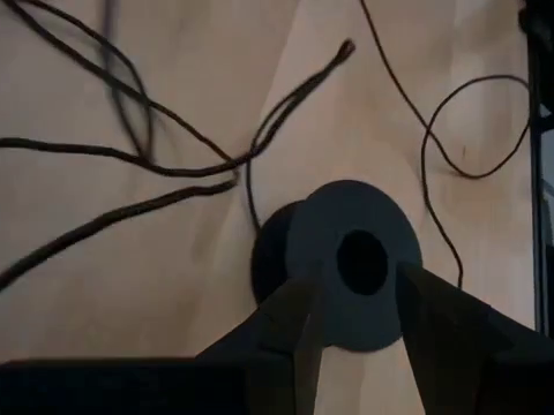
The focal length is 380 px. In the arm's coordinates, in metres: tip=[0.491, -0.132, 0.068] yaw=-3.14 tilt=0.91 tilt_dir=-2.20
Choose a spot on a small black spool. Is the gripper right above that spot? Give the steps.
Small black spool: at (338, 236)
Where the gripper would land: (259, 296)
Offset right in the picture ≈ 0.013 m
Offset up in the picture ≈ 0.020 m
Picture right, in the arm's axes = (cos(yaw), sin(yaw)) = (cos(-3.14), sin(-3.14)) = (-1.000, -0.002)
Picture up, in the arm's axes = (-sin(yaw), cos(yaw)) = (0.002, -1.000)
Move = offset right × picture right + offset up × picture up = 0.013 × (-1.000, -0.002) + 0.020 × (0.002, -1.000) = (-0.013, -0.020) m
Goal = tip + move = (0.491, -0.132) + (-0.013, -0.020) = (0.478, -0.152) m
Length of the move = √((-0.013)² + (-0.020)²) = 0.024 m
Lined up (within 0.02 m)? 0.024 ≥ 0.02, so no
